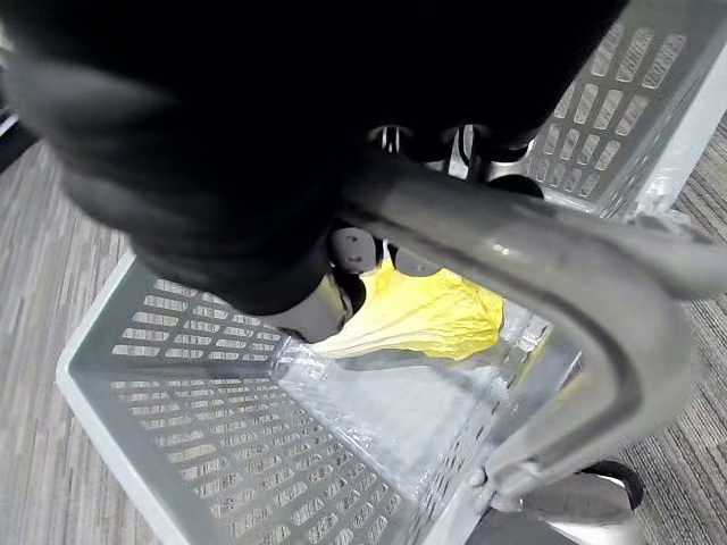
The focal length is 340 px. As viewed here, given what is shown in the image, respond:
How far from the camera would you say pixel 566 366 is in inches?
5.33

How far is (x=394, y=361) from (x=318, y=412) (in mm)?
98

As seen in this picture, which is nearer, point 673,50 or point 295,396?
point 673,50

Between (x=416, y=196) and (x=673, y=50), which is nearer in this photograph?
(x=416, y=196)

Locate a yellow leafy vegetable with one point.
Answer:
(420, 319)

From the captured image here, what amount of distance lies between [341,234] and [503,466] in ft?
0.311

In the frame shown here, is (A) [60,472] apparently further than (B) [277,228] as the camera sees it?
Yes

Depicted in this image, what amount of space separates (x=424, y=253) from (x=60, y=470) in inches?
49.87

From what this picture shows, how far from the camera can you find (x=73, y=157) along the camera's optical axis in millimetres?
48

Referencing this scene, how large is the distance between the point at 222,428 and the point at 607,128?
14.07 inches

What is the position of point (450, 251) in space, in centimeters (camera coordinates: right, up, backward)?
(1.7, 0.6, -6.1)

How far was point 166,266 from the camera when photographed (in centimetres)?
6.8

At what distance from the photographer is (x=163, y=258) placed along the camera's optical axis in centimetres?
6.5

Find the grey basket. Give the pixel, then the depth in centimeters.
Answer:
[228,421], 28.5 centimeters

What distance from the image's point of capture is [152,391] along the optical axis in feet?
0.900

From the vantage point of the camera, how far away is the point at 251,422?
0.297 m

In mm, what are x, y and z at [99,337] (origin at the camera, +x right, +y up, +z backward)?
(-197, -40, -264)

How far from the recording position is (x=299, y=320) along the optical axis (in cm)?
9.4

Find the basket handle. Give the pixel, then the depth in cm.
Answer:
(534, 274), 5.6 cm

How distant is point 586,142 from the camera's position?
9.74 inches
